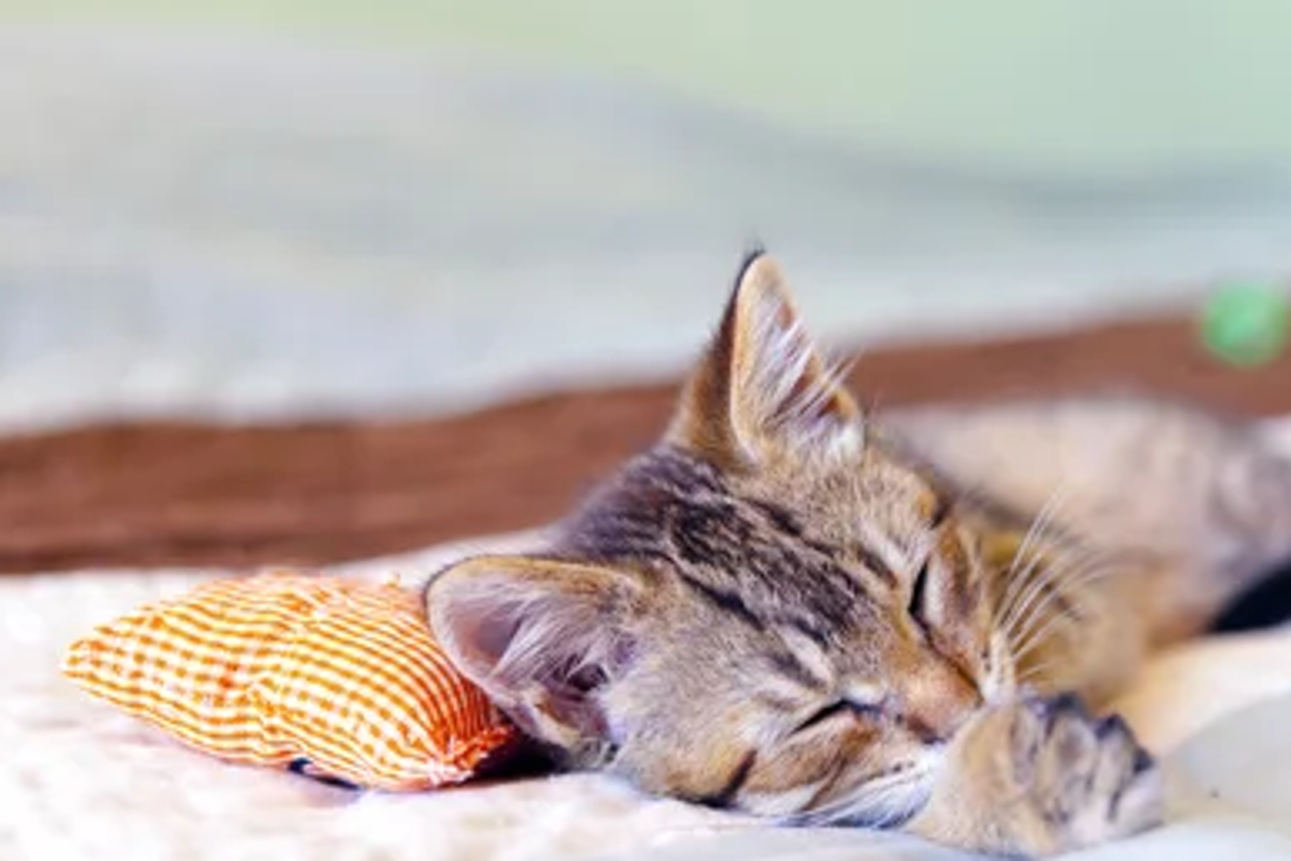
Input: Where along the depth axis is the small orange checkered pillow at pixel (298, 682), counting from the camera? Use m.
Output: Depth: 0.433 metres.
